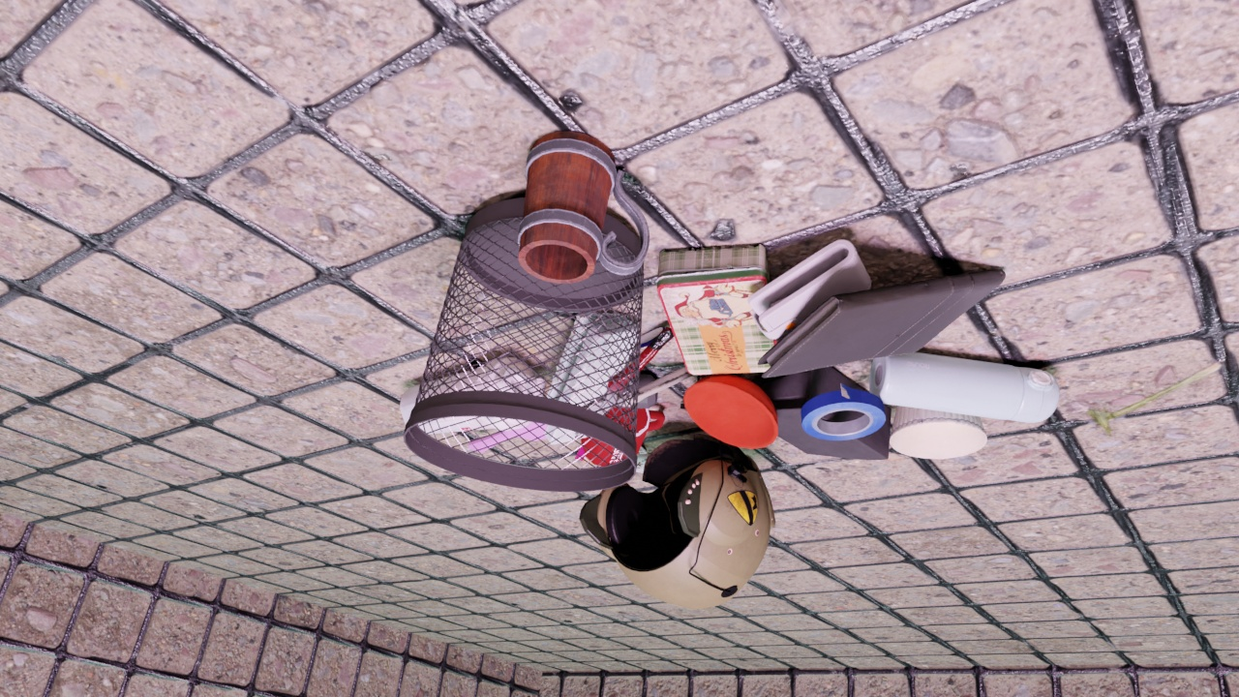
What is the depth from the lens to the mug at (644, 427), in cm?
122.7
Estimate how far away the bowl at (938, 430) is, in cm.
112.6
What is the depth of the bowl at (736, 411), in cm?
108.2
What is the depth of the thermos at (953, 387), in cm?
103.9
